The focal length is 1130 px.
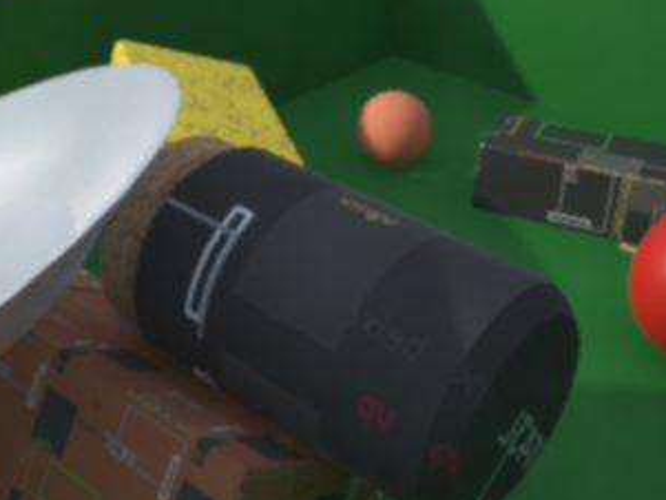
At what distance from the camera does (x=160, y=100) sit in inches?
11.41

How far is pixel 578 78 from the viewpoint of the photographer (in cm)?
66.3

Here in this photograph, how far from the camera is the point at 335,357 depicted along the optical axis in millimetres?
272

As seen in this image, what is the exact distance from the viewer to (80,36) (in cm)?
53.9

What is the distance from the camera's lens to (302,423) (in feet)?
0.938

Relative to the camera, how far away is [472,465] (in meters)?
0.269

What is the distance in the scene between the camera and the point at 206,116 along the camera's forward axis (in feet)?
1.554

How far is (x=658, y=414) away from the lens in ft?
1.447
